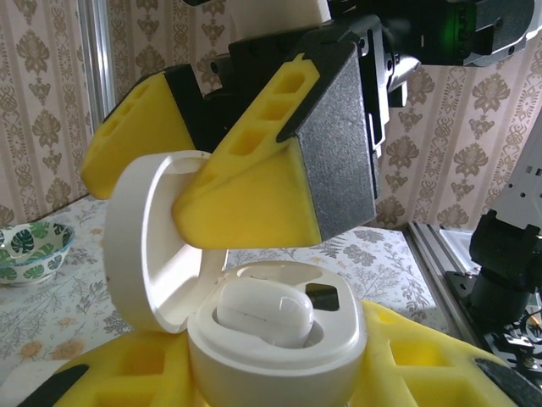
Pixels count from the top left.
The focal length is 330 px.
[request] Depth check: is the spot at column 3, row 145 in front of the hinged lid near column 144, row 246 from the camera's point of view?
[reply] No
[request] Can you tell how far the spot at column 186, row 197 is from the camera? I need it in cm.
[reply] 8.6 centimeters
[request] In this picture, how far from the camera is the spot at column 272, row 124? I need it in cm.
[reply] 8.9 centimeters
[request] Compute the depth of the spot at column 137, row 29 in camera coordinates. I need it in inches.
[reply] 27.4 inches
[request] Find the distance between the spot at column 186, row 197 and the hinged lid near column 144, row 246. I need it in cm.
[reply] 2.1 centimeters
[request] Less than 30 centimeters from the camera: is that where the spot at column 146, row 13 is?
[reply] No
